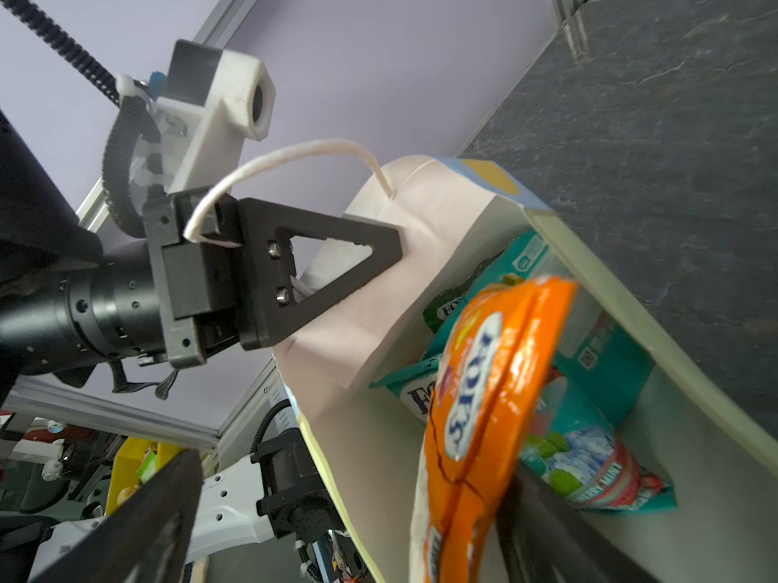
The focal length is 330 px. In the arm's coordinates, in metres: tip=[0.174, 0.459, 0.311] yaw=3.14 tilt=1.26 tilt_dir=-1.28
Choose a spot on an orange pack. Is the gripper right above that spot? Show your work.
Orange pack: pixel (495, 363)
Going straight down, the gripper lands at: (585, 537)
Error right in the picture ~ 0.051 m, ignoring height (the point only appears left of the landing spot because of the viewpoint)
Error up in the picture ~ 0.012 m
Picture right, in the arm's axes = (cos(yaw), sin(yaw)) = (cos(3.14), sin(3.14)) = (-1.000, 0.002)
Picture up, in the arm's axes = (-sin(yaw), cos(yaw)) = (-0.002, -1.000)
Move = error right * picture right + error up * picture up = 0.051 * (-1.000, 0.002) + 0.012 * (-0.002, -1.000) = (-0.051, -0.012) m
Target = tip + move = (0.174, 0.459) + (-0.051, -0.012) = (0.123, 0.447) m
Length of the move = sqrt((-0.051)**2 + (-0.012)**2) = 0.052 m
Lined up (within 0.02 m)? 0.052 >= 0.02, so no
